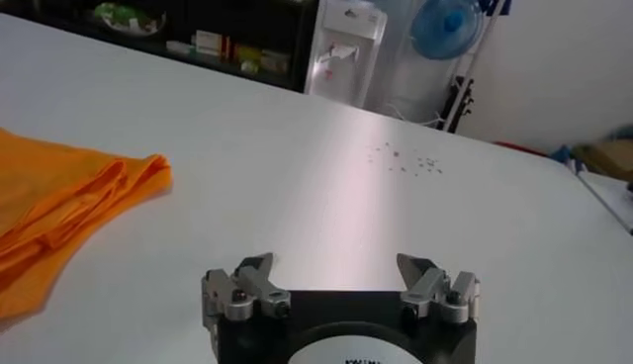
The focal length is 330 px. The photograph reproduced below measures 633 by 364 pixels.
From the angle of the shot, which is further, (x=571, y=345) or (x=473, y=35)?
(x=473, y=35)

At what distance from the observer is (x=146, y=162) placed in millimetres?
328

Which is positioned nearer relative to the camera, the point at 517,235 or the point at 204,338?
the point at 204,338

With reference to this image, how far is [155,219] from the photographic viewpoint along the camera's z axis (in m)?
0.304

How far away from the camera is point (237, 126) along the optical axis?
48.1 cm

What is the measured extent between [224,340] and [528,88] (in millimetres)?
2042

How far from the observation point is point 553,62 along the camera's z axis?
5.395 feet

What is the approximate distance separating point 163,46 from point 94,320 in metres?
1.811

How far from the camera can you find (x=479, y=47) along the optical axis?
1369 mm

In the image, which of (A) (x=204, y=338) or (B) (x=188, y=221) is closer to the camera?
(A) (x=204, y=338)

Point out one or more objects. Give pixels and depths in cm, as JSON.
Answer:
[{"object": "shirt", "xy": [69, 199], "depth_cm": 28.2}]

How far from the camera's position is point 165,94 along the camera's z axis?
0.518 m

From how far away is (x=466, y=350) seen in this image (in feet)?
0.459

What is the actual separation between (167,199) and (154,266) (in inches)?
3.38

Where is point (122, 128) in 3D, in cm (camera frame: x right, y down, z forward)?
(-25.3, -7.4, 41.6)

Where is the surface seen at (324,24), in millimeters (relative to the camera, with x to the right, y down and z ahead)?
(20, -683, 1382)

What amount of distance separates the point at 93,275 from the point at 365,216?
10.13 inches

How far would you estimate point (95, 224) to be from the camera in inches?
11.06
